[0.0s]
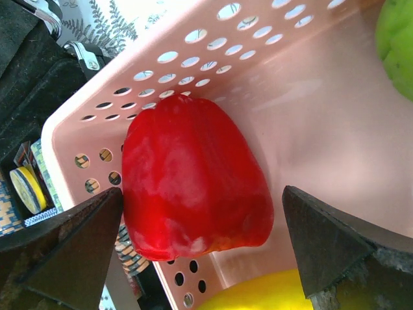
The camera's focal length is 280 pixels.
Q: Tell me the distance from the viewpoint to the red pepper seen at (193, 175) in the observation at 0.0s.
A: Approx. 13.0 cm.
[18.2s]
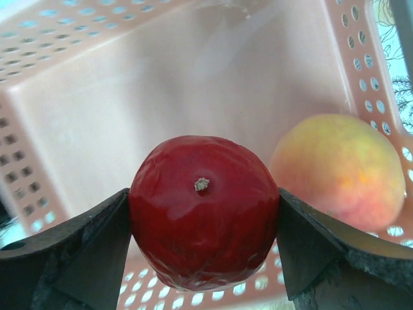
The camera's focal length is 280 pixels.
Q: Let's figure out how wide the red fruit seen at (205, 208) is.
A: Approx. 6.4 cm.
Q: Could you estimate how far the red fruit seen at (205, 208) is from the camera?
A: Approx. 10.6 cm.
